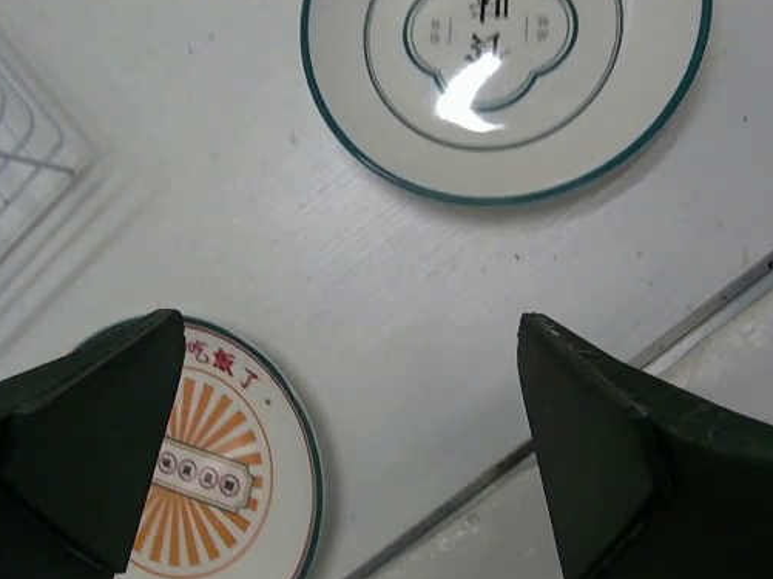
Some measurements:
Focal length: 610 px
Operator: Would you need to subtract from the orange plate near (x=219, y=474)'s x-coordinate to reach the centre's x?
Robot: no
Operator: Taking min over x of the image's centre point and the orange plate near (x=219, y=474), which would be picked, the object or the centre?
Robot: the object
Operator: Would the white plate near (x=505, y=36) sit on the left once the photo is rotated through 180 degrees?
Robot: yes
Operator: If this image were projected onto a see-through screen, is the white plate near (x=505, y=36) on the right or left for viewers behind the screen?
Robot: left
